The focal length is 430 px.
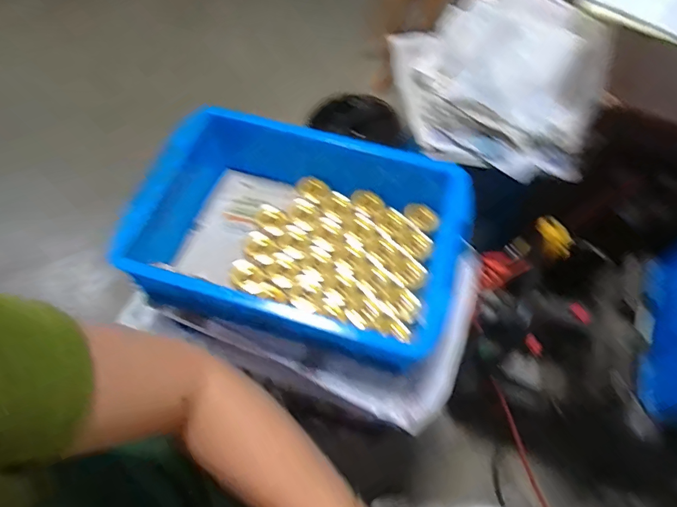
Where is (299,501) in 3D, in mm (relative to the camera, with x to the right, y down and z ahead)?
(-28, 178, 305)

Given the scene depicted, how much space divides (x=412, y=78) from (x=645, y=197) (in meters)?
0.444

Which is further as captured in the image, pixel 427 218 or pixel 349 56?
pixel 349 56

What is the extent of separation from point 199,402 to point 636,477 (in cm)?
104.4

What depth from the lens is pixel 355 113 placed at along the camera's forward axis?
1221mm

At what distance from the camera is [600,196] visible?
2.443 ft

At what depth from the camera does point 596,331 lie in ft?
2.424

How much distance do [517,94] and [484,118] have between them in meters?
0.134

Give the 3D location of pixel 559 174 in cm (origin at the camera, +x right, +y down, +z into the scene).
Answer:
(38.9, -13.9, 74.8)

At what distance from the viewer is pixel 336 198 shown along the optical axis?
56.3cm

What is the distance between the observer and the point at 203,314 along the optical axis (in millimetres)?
500

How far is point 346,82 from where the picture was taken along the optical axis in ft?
5.847

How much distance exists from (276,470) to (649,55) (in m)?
0.740

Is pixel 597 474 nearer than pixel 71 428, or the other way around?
pixel 71 428

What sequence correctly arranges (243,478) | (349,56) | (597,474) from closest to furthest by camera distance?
(243,478), (597,474), (349,56)

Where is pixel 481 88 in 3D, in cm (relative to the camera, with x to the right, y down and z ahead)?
(27.1, -31.2, 80.5)

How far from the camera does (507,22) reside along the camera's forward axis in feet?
2.997

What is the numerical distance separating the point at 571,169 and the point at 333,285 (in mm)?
509

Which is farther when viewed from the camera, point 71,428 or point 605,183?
point 605,183

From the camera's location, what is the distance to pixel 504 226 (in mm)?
844

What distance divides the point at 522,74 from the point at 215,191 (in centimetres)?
66.6

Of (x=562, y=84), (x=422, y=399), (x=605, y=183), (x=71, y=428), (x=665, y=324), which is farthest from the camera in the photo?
(x=562, y=84)

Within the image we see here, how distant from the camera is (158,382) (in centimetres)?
27.3
